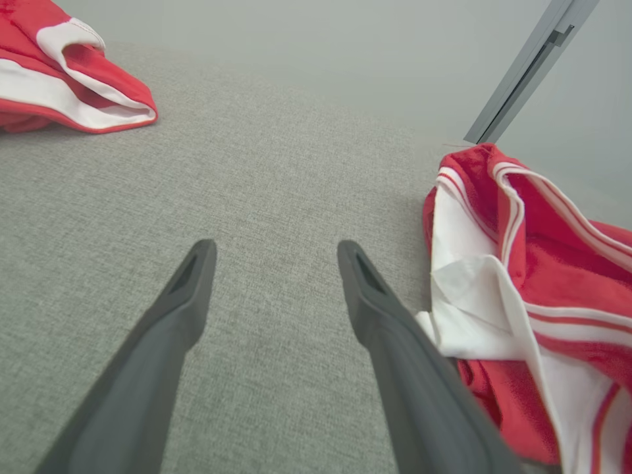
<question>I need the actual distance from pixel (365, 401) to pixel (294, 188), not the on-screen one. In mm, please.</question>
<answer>About 138 millimetres.</answer>
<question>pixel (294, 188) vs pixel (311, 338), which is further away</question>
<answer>Pixel (294, 188).</answer>
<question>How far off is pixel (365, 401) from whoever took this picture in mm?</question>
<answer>About 144 millimetres.</answer>
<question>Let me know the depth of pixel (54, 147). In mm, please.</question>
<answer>About 195 millimetres.</answer>
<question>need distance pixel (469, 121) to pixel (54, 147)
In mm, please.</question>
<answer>About 709 millimetres.</answer>
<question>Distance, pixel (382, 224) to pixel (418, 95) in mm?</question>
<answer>About 542 millimetres.</answer>
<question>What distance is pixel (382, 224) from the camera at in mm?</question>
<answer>About 223 millimetres.</answer>
